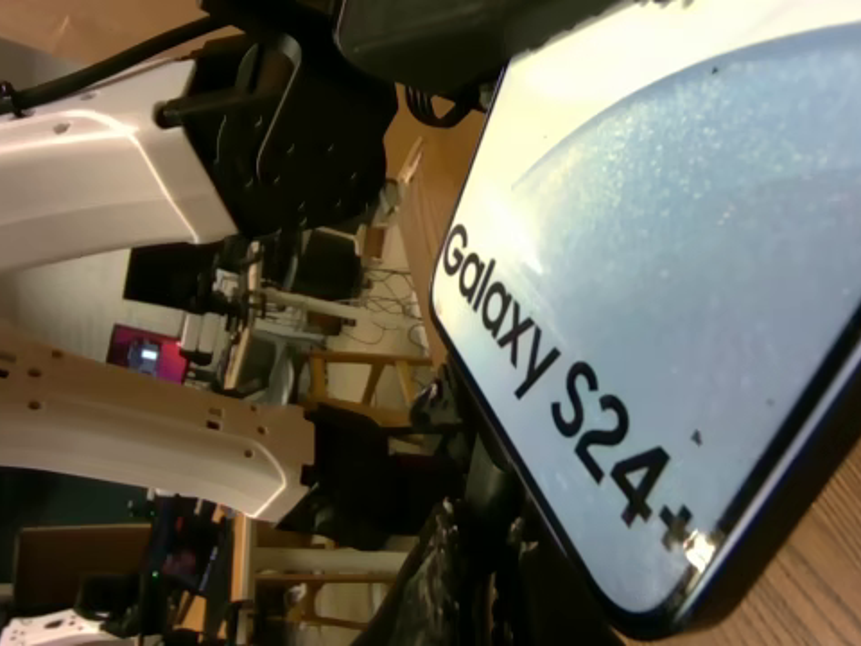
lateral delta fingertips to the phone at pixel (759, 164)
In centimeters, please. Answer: 2.0 centimeters to the right
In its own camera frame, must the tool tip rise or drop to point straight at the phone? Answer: up
